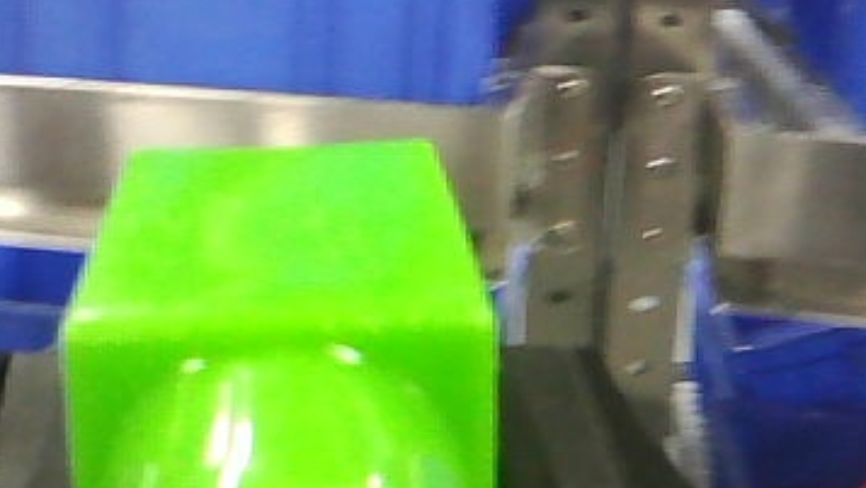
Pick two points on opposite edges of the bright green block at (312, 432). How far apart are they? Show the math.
Actual size ≈ 3.2 cm
Edges: (69, 432), (498, 432)
Apparent size = 498 - 69 = 429 px
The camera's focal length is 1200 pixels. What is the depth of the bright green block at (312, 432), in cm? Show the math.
Distance from the camera = focal length * actual size / apparent size = 1200 * 3.2 / 429 = 9.0 cm
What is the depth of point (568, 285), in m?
0.76
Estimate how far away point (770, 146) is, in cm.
67.6
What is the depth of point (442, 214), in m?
0.10
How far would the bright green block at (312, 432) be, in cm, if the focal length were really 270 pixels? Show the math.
Distance from the camera = focal length * actual size / apparent size = 270 * 3.2 / 429 = 2.0 cm
